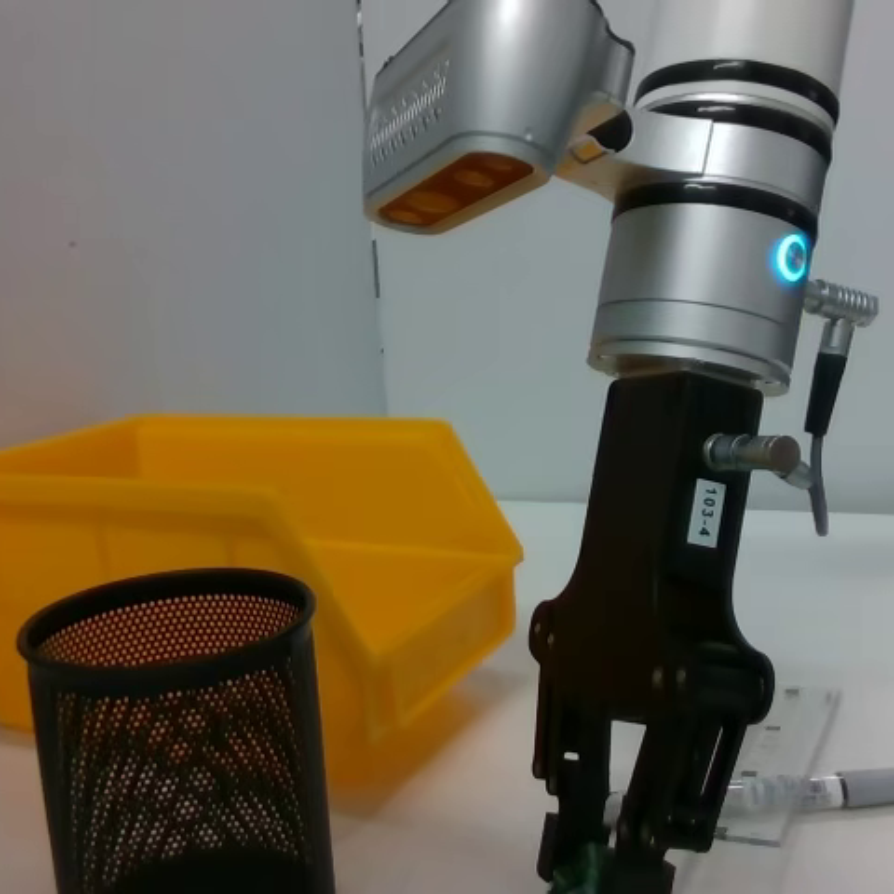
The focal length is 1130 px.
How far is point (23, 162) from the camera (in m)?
0.536
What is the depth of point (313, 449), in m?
0.535
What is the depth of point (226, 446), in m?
0.559
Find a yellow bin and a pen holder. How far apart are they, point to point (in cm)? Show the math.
Yellow bin: at (375, 511), depth ≈ 52.7 cm
Pen holder: at (172, 680), depth ≈ 28.5 cm
Gap across the image ≈ 5.3 cm
Depth gap = 52.7 - 28.5 = 24.2 cm
Total distance = √(gap across the image² + depth gap²) = √(5.3² + 24.2²) = 24.8 cm
